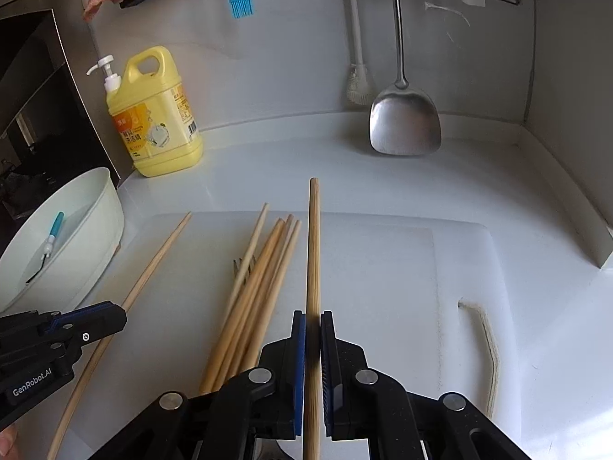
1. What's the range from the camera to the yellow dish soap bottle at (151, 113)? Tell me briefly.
From the lens, the yellow dish soap bottle at (151, 113) is about 33.9cm away.
